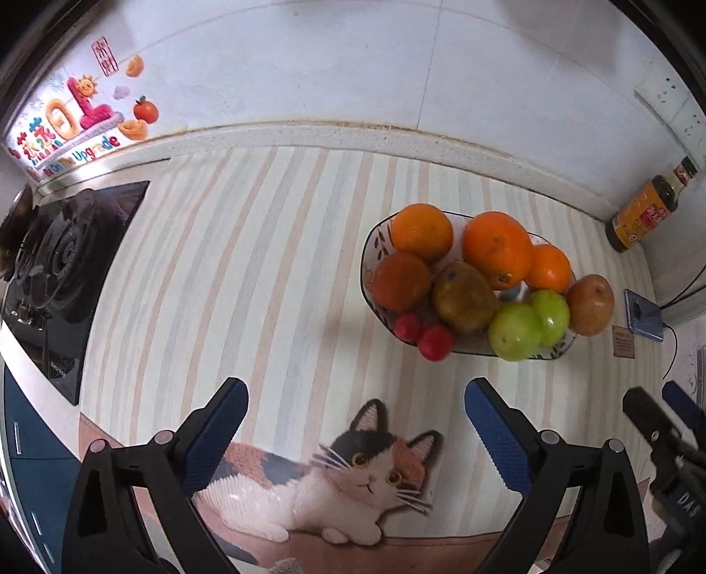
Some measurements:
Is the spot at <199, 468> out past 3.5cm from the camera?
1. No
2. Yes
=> 2
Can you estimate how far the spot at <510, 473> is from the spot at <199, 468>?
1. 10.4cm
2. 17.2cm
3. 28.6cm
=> 1
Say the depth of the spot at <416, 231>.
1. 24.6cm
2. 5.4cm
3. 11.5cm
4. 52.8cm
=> 1
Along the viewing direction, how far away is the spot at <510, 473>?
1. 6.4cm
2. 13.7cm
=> 1
